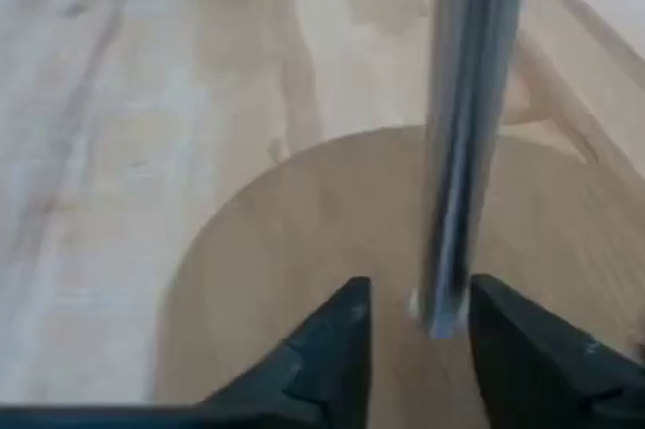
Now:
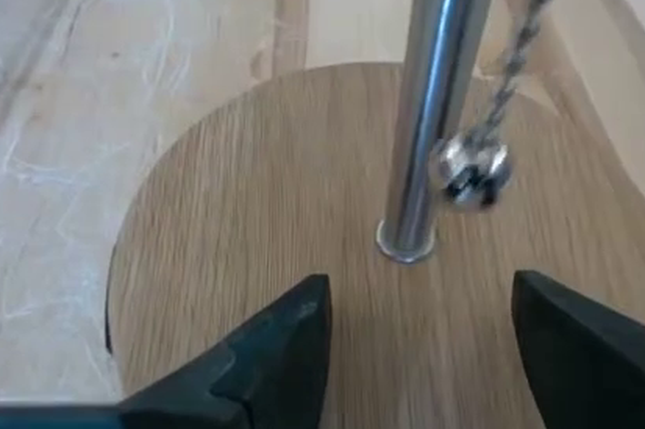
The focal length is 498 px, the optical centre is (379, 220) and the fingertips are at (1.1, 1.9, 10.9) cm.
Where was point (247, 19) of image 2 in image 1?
[258, 110]
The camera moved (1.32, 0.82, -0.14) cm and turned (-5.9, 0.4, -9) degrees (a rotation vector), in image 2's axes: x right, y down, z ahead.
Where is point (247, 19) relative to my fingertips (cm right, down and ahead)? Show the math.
In image 1: (258, 110)
Lens distortion: small
Without the rotation = (258, 110) rotated by (5.9, -0.4, 9) degrees = (274, 36)
Parallax in x = 274 - 247 = 27 px
Pixels from centre = 274 - 379 = -105 px
Depth = (focal length * move right - pixels from centre * move ahead) / parallax = (498 * 1.32 - (-105) * (-0.14)) / 27 = (657.36 - 14.7) / 27 = 642.66 / 27 = 23.8 cm
Right of the camera = (x - centre x) * depth / focal length = (247 - 379) * 23.8 / 498 = -6.3 cm
Down from the camera = (y - centre y) * depth / focal length = (19 - 220) * 23.8 / 498 = -9.6 cm
From the fingertips = (right, down, depth) - fingertips = (-6.3, -9.6, 23.8) - (1.1, 1.9, 10.9) = (-7.4, -11.5, 12.9) cm
Between the fingers? no
